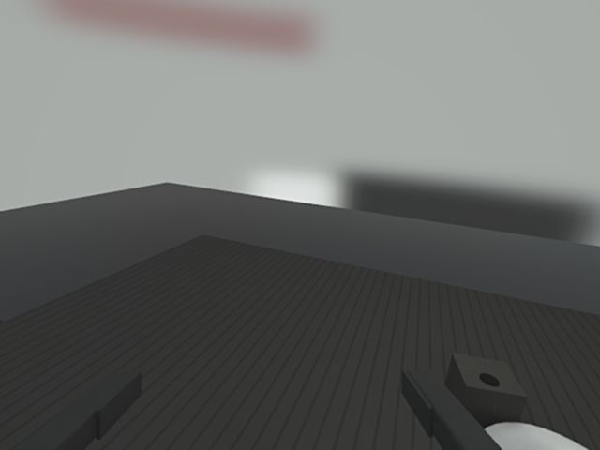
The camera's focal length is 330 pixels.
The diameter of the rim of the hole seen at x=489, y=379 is 2.3 cm.
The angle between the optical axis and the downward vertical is 74 degrees.
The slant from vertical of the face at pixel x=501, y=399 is 0 degrees.
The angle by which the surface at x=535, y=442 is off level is 24 degrees.
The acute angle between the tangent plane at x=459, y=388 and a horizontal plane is 90 degrees.
